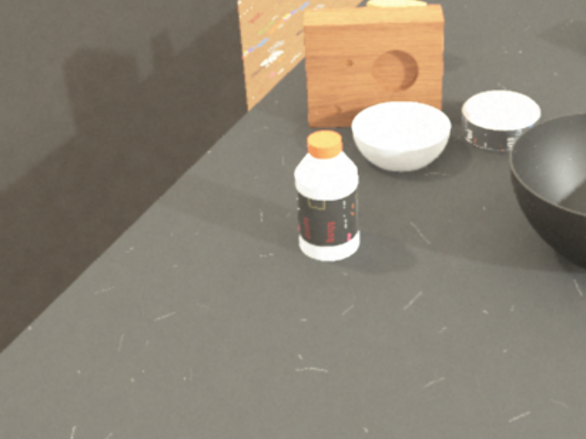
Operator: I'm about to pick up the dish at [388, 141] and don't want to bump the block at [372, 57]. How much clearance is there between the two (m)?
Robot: 0.01 m
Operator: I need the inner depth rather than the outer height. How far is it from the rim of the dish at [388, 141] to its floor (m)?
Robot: 0.03 m
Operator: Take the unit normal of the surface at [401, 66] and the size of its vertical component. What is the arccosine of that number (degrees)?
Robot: 90 degrees
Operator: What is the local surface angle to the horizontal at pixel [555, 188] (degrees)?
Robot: 53 degrees
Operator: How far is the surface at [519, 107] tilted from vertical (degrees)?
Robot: 90 degrees
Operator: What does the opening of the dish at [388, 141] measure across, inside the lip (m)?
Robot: 0.10 m
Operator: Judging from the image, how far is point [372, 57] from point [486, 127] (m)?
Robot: 0.15 m
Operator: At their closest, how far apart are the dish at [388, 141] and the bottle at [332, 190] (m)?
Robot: 0.10 m
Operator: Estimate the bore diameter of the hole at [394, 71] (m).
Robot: 0.05 m
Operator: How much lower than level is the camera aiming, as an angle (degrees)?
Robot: 35 degrees
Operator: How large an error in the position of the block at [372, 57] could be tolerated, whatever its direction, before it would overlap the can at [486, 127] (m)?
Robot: 0.03 m
